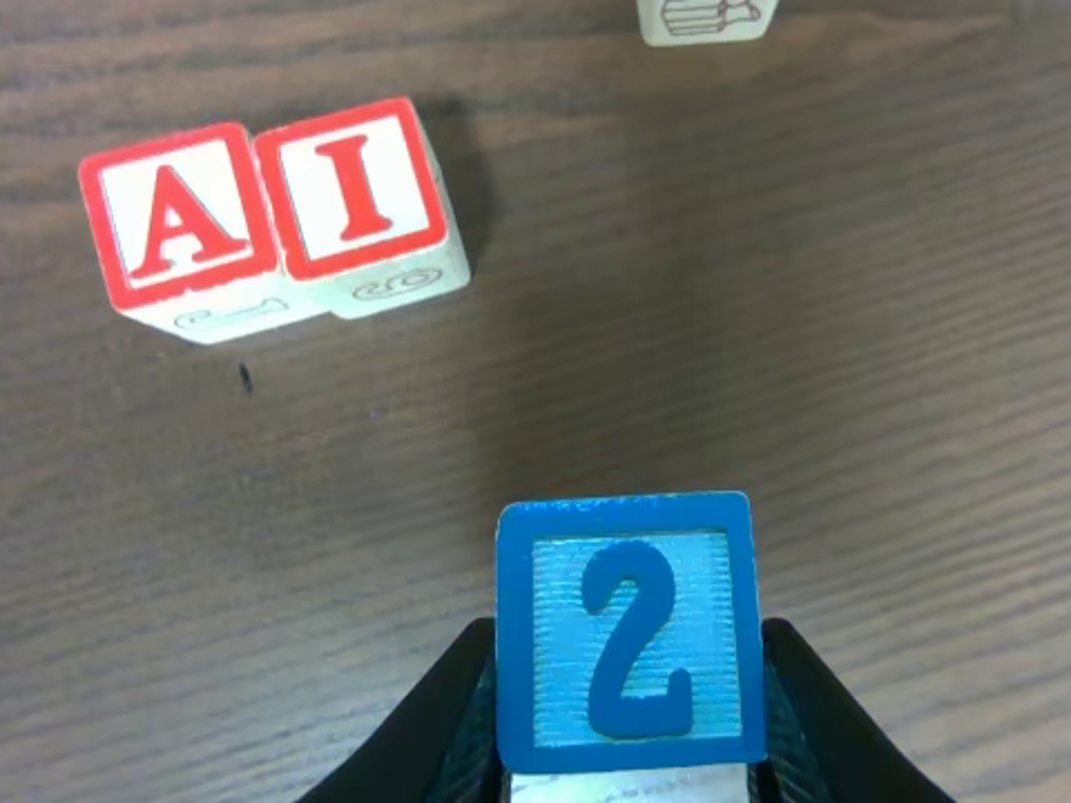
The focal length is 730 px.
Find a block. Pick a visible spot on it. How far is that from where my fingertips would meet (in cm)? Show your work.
Where the fingertips would meet: pixel (619, 659), depth ≈ 9.5 cm
Block: pixel (628, 583), depth ≈ 8.2 cm
Ahead = object depth − fingertip depth = 8.2 − 9.5 = -1.3 cm
Right of the fingertips ≈ 0.1 cm
Down from the fingertips ≈ -1.3 cm
Straight-line distance = √(ahead² + right² + down²) = √((-1.3)² + 0.1² + (-1.3)²) = 1.8 cm
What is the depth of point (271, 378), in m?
0.155
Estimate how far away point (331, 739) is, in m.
0.148
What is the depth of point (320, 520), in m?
0.153
